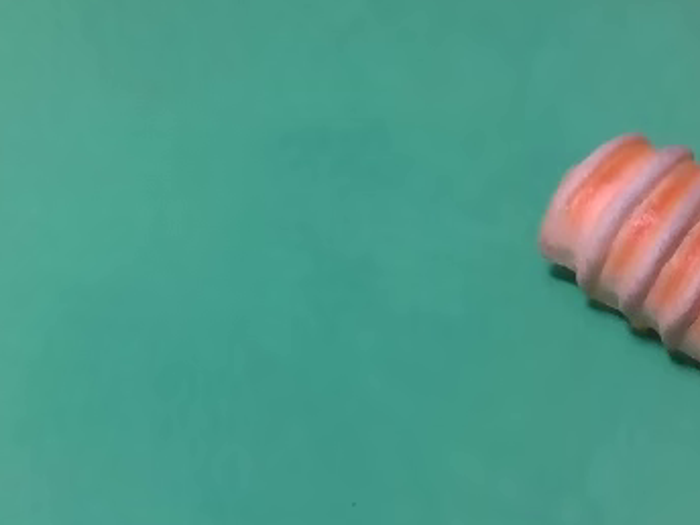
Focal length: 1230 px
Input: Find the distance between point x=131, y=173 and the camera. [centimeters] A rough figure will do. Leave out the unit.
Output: 44
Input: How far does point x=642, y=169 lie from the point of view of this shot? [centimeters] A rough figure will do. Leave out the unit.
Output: 40
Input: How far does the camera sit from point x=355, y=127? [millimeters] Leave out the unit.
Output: 456
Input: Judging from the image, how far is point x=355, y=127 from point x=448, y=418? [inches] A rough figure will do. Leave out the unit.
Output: 5
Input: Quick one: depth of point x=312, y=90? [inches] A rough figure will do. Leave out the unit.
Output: 18
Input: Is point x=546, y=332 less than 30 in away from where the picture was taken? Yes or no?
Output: yes
